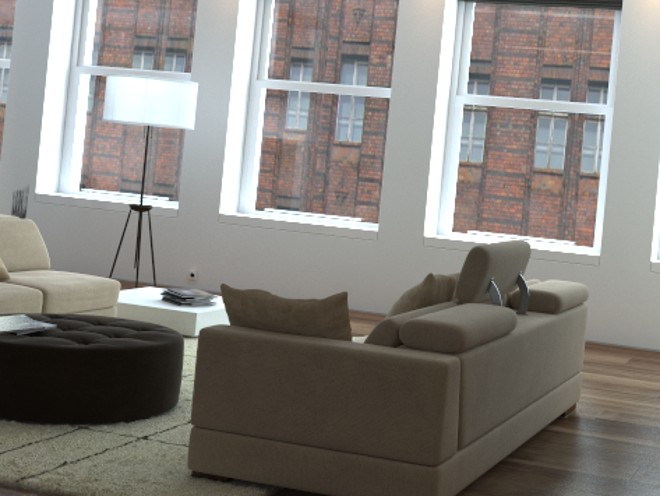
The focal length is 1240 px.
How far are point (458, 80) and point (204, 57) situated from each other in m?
2.21

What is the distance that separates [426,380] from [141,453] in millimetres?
1352

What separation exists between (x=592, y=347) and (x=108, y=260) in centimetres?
437

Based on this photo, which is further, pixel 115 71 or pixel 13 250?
pixel 115 71

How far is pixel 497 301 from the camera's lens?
5.54 metres

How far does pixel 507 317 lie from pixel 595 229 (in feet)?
15.7

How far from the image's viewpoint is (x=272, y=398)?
15.5 feet

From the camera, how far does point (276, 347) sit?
4.70 m

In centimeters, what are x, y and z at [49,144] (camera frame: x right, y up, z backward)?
(-251, 94, -1150)

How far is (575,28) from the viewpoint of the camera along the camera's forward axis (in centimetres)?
978

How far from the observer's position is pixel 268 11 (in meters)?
10.9

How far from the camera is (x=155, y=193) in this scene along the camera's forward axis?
11.3 meters

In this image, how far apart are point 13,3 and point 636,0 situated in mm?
5958

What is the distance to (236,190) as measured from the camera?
10928 millimetres

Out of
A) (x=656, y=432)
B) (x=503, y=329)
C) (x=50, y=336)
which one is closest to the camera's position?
(x=503, y=329)

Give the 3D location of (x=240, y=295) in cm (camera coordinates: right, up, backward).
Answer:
(-34, -18, -486)

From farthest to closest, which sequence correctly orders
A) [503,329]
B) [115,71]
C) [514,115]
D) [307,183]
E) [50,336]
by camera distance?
[115,71] → [307,183] → [514,115] → [50,336] → [503,329]

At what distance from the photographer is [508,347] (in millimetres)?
5230

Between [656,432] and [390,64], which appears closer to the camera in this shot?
[656,432]

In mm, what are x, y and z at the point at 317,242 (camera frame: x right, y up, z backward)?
(-99, 49, -10351)

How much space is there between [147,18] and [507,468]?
709cm

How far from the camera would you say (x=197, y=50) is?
10731 mm

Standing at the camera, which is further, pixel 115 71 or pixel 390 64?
pixel 115 71
